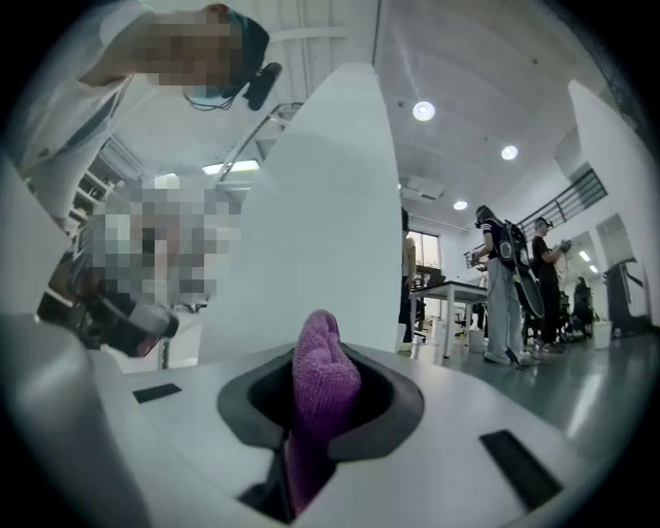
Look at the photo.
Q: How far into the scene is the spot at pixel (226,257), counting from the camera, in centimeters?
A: From the viewpoint of this photo, the spot at pixel (226,257) is 19.6 cm away.
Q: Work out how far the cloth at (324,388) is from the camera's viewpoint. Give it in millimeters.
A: The distance from the camera to the cloth at (324,388) is 61 mm.
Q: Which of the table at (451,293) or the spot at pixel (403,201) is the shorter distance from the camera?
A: Comparing how far the table at (451,293) and the spot at pixel (403,201) are from the camera, the nearer is the table at (451,293).
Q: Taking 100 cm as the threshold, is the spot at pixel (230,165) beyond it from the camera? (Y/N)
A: N
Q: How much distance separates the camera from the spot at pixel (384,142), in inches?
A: The spot at pixel (384,142) sits 10.9 in from the camera.
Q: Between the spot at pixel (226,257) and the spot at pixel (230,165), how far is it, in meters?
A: The distance from the spot at pixel (230,165) to the spot at pixel (226,257) is 0.692 m.
